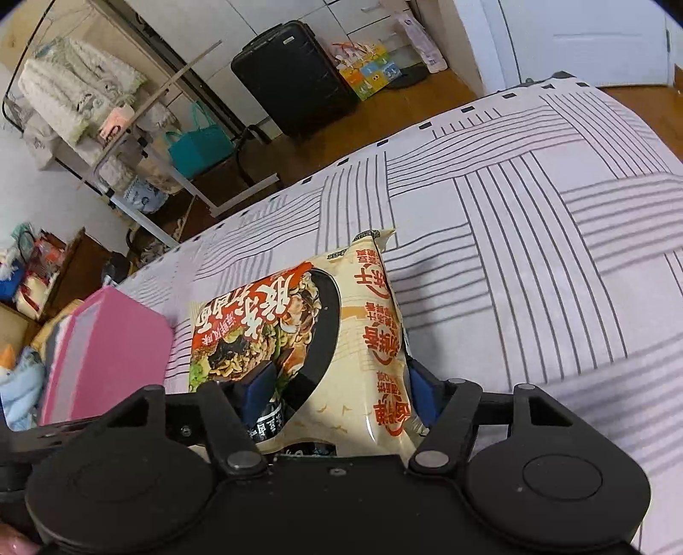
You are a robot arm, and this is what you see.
What depth does the camera see the surface at (463, 274) at, in inches? Tell me briefly.
Roughly 8.0 inches.
Work out whether the surface at (421, 57) or the surface at (413, 409) is the more distant one. Tell me briefly.
Farther: the surface at (421, 57)
is the surface at (177, 113) more distant from the lens than the surface at (451, 432)
Reply YES or NO.
YES
